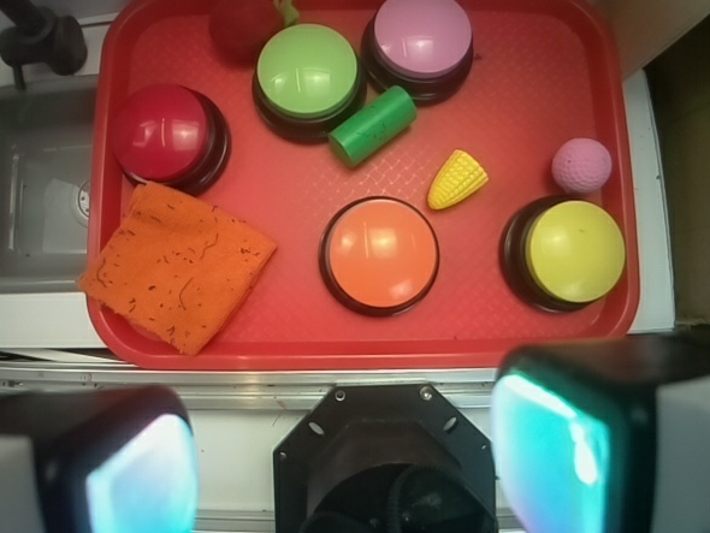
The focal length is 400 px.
(1) In this picture, how far from the camera is the yellow button at [572, 252]? Answer in inches.
Solution: approximately 10.6 inches
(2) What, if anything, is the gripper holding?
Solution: Nothing
(3) If I'm looking through this camera, how far away is the pink button at [424, 33]? Answer in inches.
Solution: approximately 10.9 inches
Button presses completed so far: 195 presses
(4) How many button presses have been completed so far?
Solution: 195 presses
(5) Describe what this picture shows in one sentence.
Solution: A robot gripper's camera looks down at a red tray holding several colorful dome buttons, a folded cloth, a toy corn cob, a dimpled ball and a few other small items beside a sink.
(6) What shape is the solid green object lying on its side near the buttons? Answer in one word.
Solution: Cylinder
